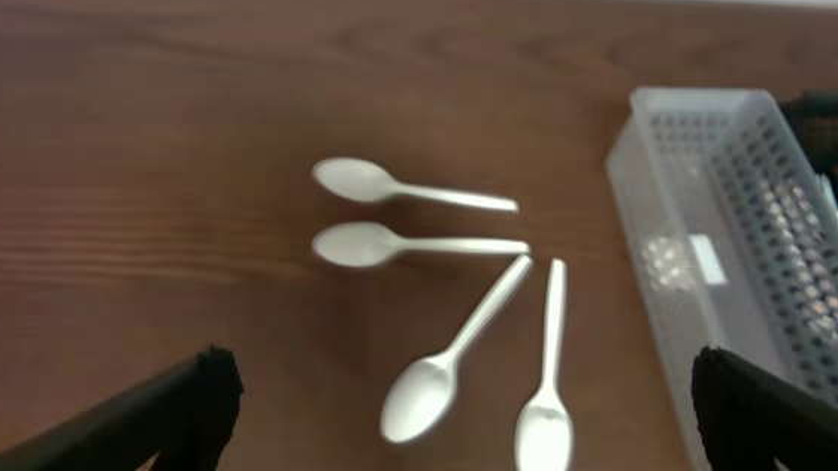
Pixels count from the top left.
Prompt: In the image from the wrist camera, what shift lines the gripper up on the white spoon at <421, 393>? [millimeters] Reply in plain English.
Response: In the wrist camera view, aligning the jaws with the white spoon at <421, 393> takes a move of 26 mm to the left and 193 mm down.

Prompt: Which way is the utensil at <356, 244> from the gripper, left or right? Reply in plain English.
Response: To grasp the utensil at <356, 244>, the jaws have to slide left.

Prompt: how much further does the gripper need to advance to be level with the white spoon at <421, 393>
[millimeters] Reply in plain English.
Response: The approach depth from the fingertips to the white spoon at <421, 393> is about 171 mm.

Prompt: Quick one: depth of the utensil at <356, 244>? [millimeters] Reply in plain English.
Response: The utensil at <356, 244> is at a depth of 380 mm.

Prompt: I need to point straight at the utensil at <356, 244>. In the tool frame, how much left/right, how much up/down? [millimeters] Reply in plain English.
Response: To line the gripper up with the utensil at <356, 244> in its own frame, it should move 82 mm to the left and 124 mm down.

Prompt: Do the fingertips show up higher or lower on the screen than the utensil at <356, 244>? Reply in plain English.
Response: The fingertips are lower in the camera image.

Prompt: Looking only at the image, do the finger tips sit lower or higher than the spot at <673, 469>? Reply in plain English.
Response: In the image, the finger tips appear higher than the spot at <673, 469>.

